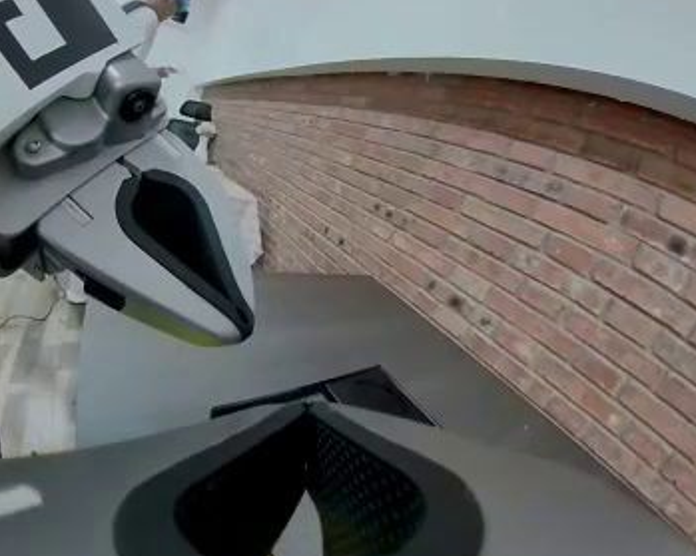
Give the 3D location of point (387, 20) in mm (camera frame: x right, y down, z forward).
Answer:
(149, -834, 795)

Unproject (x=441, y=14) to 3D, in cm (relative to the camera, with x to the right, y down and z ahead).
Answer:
(27.7, -71.7, 65.2)

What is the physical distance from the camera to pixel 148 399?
323 millimetres

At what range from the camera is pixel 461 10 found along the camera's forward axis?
23.96 inches

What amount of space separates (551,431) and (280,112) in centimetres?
183.5

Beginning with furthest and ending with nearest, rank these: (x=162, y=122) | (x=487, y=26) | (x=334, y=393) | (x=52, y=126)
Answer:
(x=487, y=26)
(x=334, y=393)
(x=162, y=122)
(x=52, y=126)

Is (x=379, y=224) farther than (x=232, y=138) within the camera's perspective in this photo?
No

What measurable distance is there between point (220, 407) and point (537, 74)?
2.811 ft

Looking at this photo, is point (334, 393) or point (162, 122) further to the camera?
point (334, 393)

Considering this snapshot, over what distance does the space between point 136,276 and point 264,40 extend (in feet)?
6.75

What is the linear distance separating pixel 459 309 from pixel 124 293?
2.643 ft

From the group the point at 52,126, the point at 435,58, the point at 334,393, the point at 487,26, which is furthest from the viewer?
the point at 435,58

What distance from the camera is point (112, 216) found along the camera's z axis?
0.327 feet

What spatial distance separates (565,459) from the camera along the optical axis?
0.49 m

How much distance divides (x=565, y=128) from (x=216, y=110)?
9.954 ft

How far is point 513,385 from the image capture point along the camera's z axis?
26.80 inches

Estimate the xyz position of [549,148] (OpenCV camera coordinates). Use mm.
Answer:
(482, -297, 615)

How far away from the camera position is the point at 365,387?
40.1 cm

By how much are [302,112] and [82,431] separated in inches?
60.85

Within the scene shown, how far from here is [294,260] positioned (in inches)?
55.42

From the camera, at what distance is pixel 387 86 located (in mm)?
979

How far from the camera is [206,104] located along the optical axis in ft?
7.92

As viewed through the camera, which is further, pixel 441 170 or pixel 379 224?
pixel 379 224
